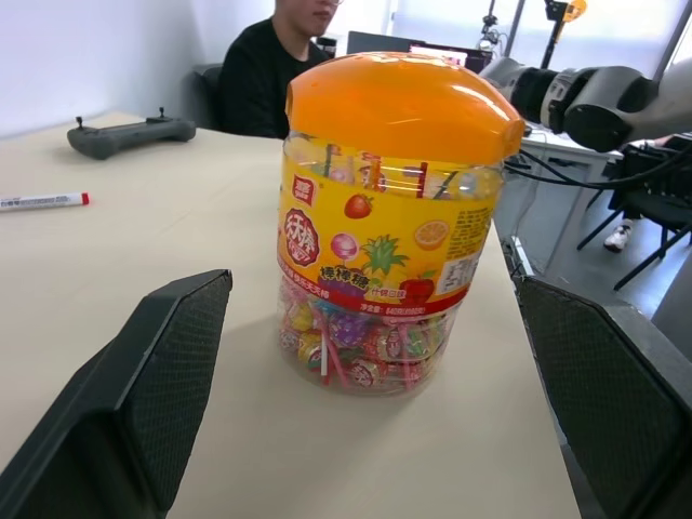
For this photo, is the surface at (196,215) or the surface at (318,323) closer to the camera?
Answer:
surface at (318,323)
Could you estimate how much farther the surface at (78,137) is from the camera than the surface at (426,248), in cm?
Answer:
39.5
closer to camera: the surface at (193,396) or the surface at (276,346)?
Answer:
surface at (193,396)
